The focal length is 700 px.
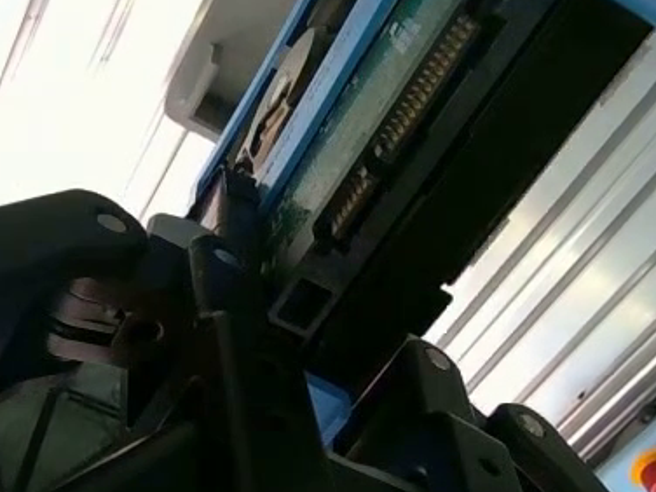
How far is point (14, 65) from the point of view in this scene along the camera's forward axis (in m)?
0.368

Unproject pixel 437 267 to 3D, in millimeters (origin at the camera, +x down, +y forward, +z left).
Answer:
(4, 119, -18)

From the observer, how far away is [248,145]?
20.4 centimetres

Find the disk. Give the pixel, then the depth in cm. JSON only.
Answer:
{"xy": [426, 82], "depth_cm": 11.1}

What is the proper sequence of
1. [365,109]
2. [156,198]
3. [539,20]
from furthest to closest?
[156,198], [365,109], [539,20]

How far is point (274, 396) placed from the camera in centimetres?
8.5

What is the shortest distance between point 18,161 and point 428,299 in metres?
0.340

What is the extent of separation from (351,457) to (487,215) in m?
0.048

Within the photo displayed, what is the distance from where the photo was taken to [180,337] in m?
0.112

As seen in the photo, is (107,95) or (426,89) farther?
(107,95)

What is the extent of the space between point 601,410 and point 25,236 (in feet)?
1.681

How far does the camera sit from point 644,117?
1.398 ft

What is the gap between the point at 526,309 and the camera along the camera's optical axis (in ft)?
1.570

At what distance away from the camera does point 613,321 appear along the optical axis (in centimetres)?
49.1

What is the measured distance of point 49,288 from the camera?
0.094 meters

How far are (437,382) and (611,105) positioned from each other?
0.349 meters

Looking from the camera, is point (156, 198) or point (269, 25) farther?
point (156, 198)

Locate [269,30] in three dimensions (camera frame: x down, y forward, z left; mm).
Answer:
(-112, 368, 31)
